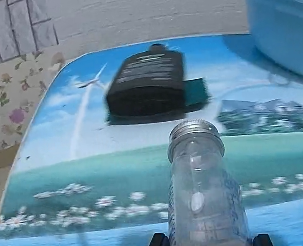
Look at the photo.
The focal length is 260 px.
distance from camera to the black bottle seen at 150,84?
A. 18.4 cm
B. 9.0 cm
A. 18.4 cm
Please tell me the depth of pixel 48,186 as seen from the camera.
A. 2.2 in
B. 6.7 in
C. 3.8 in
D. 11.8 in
B. 6.7 in
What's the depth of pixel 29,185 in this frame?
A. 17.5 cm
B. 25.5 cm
A. 17.5 cm
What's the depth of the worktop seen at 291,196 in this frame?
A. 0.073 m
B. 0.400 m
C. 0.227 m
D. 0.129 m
D. 0.129 m
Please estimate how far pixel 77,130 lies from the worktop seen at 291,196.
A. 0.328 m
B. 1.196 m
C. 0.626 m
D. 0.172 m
D. 0.172 m
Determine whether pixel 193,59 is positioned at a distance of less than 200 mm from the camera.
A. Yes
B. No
B. No
